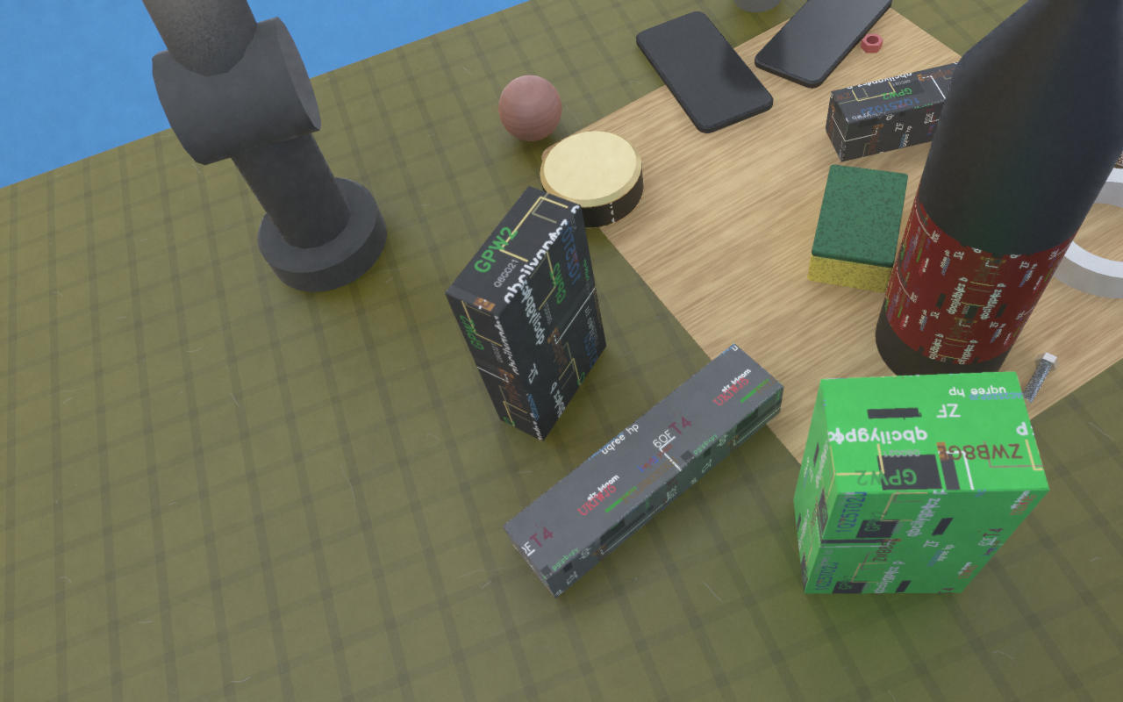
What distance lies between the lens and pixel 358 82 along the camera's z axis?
0.863 metres

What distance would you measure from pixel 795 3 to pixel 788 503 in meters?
0.517

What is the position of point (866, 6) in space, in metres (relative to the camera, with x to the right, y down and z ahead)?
(0.286, -0.323, 0.804)

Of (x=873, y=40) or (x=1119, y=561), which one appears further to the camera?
(x=873, y=40)

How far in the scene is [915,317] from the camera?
1.800 ft

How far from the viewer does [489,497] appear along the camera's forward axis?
1.978ft

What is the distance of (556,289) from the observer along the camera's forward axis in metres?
0.537

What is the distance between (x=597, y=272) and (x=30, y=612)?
48.4 cm

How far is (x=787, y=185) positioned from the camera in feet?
2.342

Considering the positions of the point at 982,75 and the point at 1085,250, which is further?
the point at 1085,250

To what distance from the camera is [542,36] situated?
33.89 inches

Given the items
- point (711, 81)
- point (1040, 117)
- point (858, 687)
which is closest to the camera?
point (1040, 117)

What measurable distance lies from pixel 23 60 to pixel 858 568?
271.5 cm

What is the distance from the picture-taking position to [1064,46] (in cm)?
38.0

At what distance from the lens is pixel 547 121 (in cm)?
74.8

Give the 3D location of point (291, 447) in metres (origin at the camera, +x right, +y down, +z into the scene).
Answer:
(-0.204, 0.073, 0.647)

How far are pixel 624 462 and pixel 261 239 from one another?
0.372m
